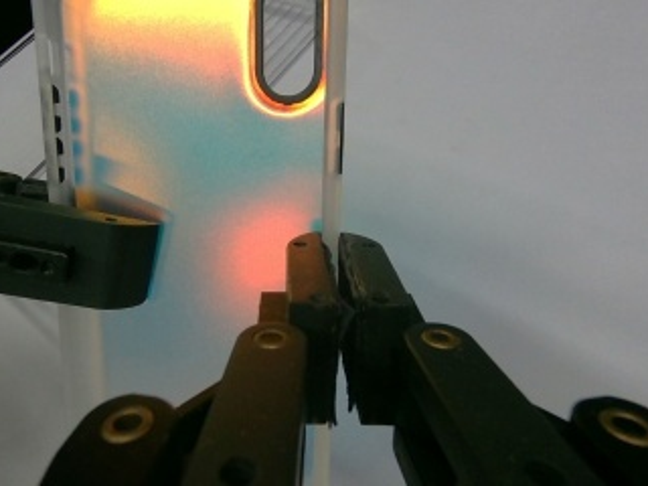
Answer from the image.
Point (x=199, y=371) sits 11.1 cm from the camera.
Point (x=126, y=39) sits 11.0 cm from the camera.
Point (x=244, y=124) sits 9.4 cm from the camera.
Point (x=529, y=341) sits 18.5 cm from the camera.
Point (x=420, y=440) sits 6.8 cm from the camera.
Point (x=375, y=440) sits 17.6 cm from the camera.
